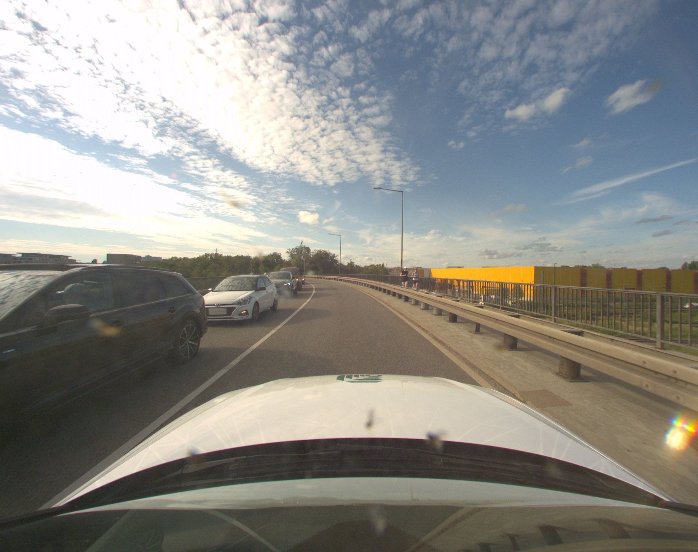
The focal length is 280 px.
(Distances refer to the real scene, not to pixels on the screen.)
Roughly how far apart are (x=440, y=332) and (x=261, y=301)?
595 cm

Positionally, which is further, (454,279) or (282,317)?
(454,279)

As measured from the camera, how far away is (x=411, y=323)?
793 centimetres

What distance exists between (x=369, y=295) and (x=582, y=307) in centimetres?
1154

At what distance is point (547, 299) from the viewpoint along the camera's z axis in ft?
25.3

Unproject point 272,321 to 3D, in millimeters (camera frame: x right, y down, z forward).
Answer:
(-2375, 1396, 8694)

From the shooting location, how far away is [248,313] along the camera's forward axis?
8.47m

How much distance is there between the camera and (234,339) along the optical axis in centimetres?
651

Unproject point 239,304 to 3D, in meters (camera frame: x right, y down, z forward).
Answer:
(-3.31, 0.84, 8.47)

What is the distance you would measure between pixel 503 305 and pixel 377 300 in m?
6.03

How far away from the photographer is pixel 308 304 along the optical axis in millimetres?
13345

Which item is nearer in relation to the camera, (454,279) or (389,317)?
(389,317)

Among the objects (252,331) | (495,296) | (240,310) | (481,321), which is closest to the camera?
(481,321)

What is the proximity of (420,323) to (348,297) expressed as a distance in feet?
27.7

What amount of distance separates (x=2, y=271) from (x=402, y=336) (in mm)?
6317

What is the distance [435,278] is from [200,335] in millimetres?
13621

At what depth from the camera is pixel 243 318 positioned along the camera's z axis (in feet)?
27.4

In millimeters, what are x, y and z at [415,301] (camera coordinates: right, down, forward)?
(2744, 1021, 11422)

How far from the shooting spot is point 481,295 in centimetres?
1135

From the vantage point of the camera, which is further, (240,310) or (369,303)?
(369,303)

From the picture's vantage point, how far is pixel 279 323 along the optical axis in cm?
851

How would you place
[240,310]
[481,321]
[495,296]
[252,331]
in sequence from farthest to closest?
[495,296], [240,310], [252,331], [481,321]

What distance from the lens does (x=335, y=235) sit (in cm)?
5369
